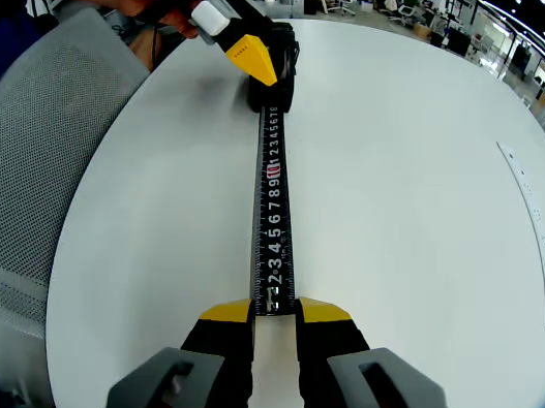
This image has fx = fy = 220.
Can you measure the spot at column 190, row 307 to the spot at column 410, row 213 in inches?
7.0 inches.
Can you measure the spot at column 367, row 229 to the spot at column 292, row 124 in inches?
4.8 inches.
Can you measure the spot at column 290, row 160 to the spot at column 106, row 183 in inches?
7.4 inches.
which is nearer, the spot at column 290, row 160 or the spot at column 190, row 307
The spot at column 190, row 307.
